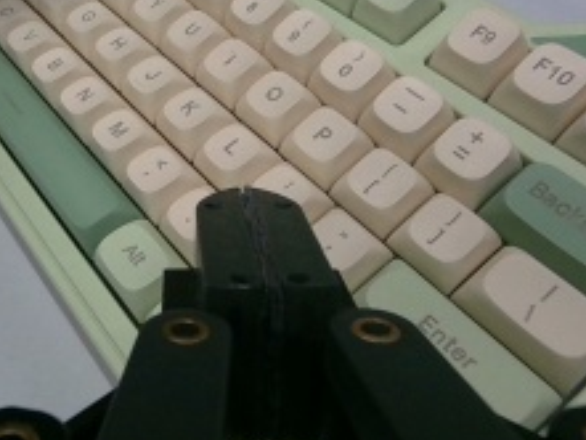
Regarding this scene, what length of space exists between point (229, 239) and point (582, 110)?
10.0 cm

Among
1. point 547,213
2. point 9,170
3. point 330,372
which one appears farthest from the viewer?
point 9,170

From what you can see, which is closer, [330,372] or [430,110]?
[330,372]

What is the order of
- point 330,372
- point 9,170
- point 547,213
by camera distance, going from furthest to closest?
1. point 9,170
2. point 547,213
3. point 330,372

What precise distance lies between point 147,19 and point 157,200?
0.068m

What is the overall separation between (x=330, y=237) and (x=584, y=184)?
58 millimetres

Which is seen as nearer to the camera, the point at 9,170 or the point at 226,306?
the point at 226,306

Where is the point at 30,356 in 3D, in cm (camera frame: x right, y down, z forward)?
(-7.4, 3.9, 15.5)

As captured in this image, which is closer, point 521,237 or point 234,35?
point 521,237

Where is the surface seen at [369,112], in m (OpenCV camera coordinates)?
(0.019, -0.027, 0.151)

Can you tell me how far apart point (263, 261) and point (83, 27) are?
132 millimetres

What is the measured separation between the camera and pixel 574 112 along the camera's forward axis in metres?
0.145

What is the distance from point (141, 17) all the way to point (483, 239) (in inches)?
4.77

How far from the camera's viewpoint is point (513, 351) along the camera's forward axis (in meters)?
0.126

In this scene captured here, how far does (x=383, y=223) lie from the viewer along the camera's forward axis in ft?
0.455

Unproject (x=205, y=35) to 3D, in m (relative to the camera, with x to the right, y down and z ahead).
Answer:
(-0.026, -0.055, 0.170)

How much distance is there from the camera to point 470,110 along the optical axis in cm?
15.3

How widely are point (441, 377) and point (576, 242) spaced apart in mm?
76

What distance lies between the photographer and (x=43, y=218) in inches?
5.91

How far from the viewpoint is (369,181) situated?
142mm

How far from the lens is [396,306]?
127 millimetres

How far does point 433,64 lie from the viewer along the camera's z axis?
0.529 feet

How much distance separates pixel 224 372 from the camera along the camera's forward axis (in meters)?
0.063
